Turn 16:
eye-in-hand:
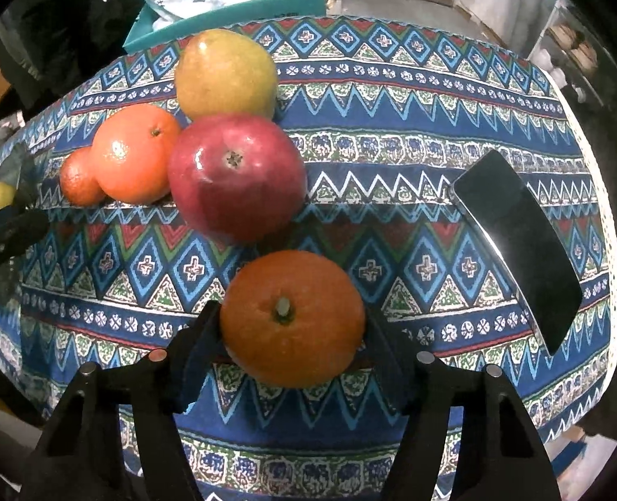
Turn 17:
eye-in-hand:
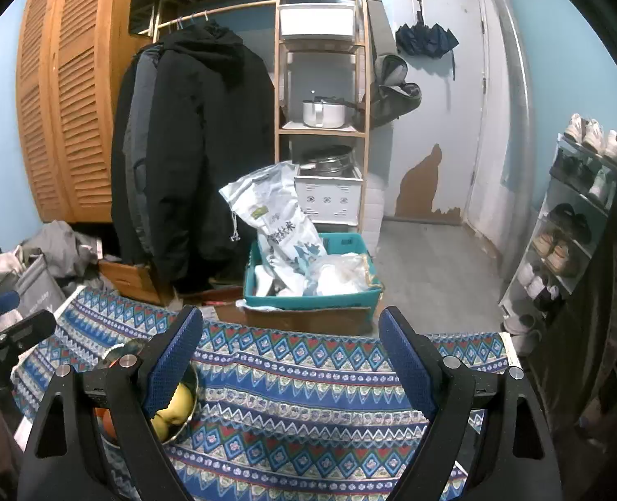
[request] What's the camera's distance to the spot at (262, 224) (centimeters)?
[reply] 61.6 cm
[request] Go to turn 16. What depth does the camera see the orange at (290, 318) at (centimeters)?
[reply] 8.9 cm
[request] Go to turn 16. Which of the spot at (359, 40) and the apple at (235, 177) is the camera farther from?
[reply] The spot at (359, 40)
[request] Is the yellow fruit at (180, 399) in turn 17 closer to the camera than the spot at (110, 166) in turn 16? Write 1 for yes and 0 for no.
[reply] 0
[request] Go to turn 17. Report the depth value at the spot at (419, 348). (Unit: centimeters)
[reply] 8.2 cm
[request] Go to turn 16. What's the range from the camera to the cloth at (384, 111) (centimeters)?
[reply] 16.9 cm
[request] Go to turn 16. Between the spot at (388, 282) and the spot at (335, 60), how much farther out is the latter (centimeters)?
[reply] 2.7 cm
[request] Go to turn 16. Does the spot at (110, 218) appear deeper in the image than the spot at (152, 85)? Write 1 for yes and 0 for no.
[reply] 0
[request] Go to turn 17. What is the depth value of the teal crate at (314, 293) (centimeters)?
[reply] 65.0 cm
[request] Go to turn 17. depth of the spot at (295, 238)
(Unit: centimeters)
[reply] 72.2 cm
